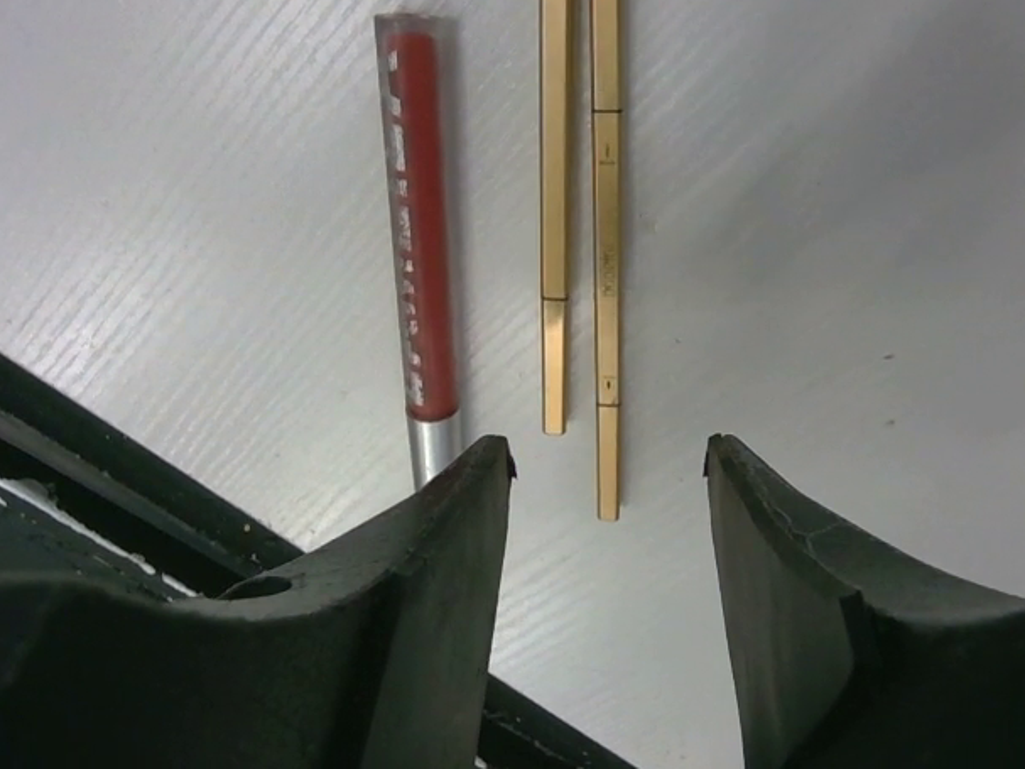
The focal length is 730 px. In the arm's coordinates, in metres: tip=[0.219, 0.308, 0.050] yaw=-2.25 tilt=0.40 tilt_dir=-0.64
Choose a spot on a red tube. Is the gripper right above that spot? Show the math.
Red tube: pixel (401, 32)
Spot straight below the gripper: (610, 361)
Error right in the picture ≈ -0.042 m
Error up in the picture ≈ 0.076 m
Picture right, in the arm's axes = (cos(yaw), sin(yaw)) = (cos(-2.25), sin(-2.25)) = (-0.628, -0.778)
Picture up, in the arm's axes = (-sin(yaw), cos(yaw)) = (0.778, -0.628)
Move = error right × picture right + error up × picture up = -0.042 × (-0.628, -0.778) + 0.076 × (0.778, -0.628) = (0.086, -0.015) m
Target = tip + move = (0.219, 0.308) + (0.086, -0.015) = (0.305, 0.293) m
Distance to move = √(0.086² + (-0.015)²) = 0.087 m
Lined up (within 0.02 m)? 0.087 ≥ 0.02, so no
